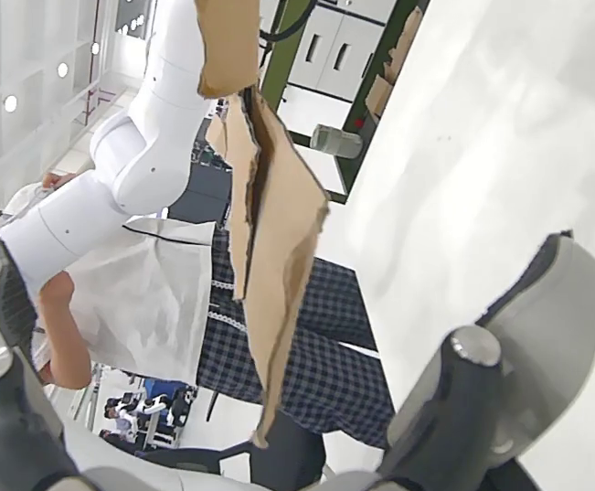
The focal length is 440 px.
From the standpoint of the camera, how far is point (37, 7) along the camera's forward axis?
4.965m

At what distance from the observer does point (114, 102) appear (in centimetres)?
662.3

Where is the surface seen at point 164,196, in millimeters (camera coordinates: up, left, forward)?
(62, 166, 528)

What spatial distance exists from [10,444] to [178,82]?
0.421m

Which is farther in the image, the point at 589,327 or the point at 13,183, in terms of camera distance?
the point at 13,183

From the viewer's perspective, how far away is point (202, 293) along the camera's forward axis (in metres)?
0.883

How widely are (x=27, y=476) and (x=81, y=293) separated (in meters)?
0.921

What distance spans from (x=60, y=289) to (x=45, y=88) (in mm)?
6193

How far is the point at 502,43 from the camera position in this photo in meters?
0.415

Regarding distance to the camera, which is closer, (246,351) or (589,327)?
(589,327)

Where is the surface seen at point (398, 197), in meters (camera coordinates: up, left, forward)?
(0.063, -0.130, 0.577)

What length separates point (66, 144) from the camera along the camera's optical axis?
619.9 centimetres

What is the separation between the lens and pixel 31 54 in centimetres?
514.8

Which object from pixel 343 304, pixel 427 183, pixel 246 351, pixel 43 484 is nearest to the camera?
pixel 43 484

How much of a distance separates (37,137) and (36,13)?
169.1 centimetres

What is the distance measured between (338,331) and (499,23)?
0.710 meters

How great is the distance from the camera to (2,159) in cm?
527.4

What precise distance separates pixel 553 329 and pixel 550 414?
0.014 m

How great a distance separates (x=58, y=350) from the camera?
2.823 feet

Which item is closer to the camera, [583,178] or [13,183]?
[583,178]

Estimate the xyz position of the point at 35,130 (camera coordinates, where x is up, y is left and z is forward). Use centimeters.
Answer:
(165.0, 377.6, 579.1)

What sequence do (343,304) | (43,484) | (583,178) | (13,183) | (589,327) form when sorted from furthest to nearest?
(13,183), (343,304), (583,178), (589,327), (43,484)

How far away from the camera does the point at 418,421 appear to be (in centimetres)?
7.3
